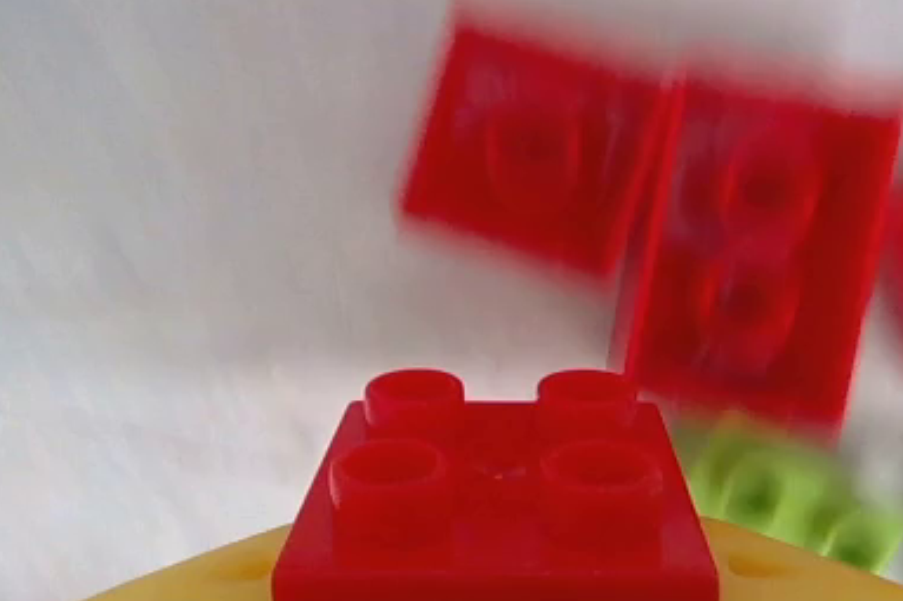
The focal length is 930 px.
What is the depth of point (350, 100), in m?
0.150
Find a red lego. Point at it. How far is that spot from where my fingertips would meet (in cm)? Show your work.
Where the fingertips would meet: pixel (496, 574), depth ~ 9.3 cm
Red lego: pixel (493, 562), depth ~ 6.3 cm
Forward = object depth - fingertip depth = 6.3 - 9.3 = -3.0 cm
Right of the fingertips ~ 0.0 cm
Down from the fingertips ~ -1.2 cm
Distance = sqrt(forward**2 + right**2 + down**2) = sqrt((-3.0)**2 + 0.0**2 + (-1.2)**2) = 3.2 cm
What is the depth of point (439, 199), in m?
0.129
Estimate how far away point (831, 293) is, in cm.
12.9
